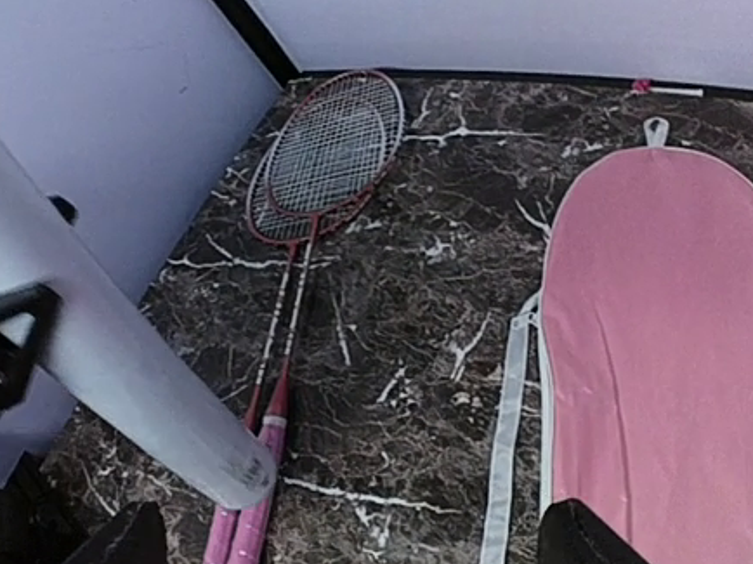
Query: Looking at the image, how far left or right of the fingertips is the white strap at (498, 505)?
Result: right: 11 centimetres
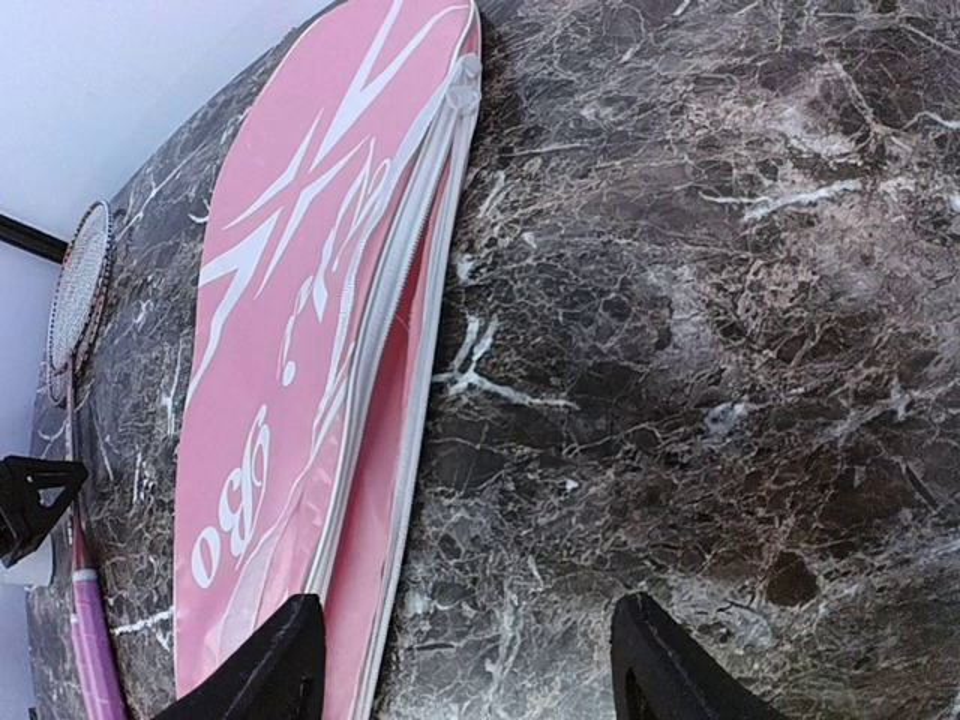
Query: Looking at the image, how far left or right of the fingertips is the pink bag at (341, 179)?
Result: left: 7 centimetres
